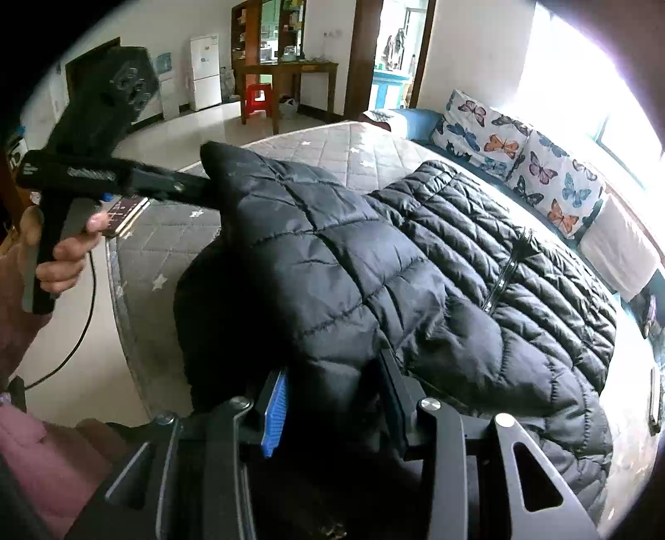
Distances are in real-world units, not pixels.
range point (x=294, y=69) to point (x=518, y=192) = 240 cm.
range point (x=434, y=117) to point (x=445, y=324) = 174 cm.
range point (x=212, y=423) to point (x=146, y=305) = 21 cm.
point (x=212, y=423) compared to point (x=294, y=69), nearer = Point (x=212, y=423).
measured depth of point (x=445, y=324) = 16 cm.
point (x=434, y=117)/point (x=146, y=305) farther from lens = Point (x=434, y=117).
